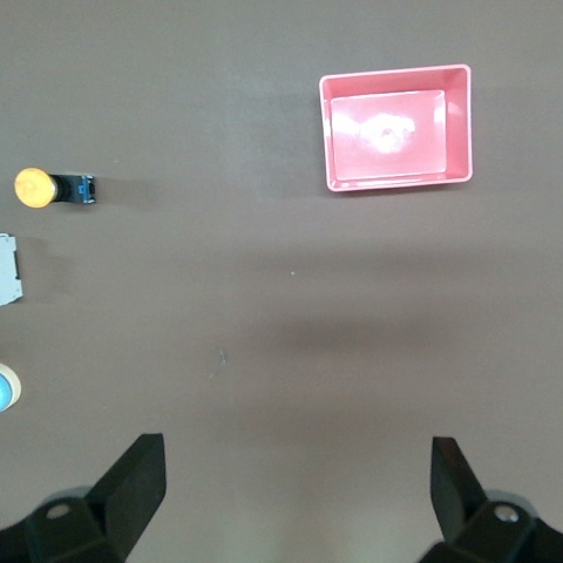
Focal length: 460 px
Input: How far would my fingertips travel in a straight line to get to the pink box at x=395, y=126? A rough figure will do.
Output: about 42 cm
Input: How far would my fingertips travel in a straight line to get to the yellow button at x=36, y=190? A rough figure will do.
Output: about 42 cm
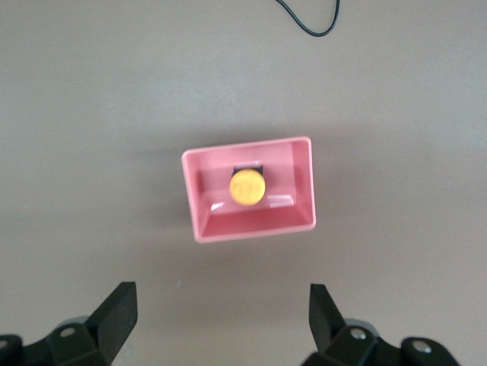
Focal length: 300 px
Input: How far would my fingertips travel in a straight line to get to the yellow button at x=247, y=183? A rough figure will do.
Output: about 17 cm
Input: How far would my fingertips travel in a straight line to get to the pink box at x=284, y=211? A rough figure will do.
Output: about 25 cm
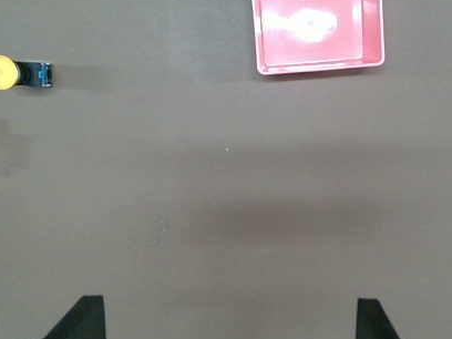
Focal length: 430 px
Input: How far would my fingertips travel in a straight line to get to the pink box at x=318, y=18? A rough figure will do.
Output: about 44 cm
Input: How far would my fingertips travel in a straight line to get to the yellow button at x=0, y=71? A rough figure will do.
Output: about 45 cm
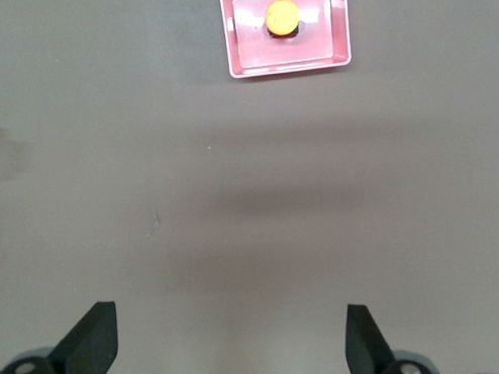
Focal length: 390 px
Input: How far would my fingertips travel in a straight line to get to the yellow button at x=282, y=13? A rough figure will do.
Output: about 36 cm
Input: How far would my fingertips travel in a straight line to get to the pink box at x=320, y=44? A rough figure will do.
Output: about 43 cm
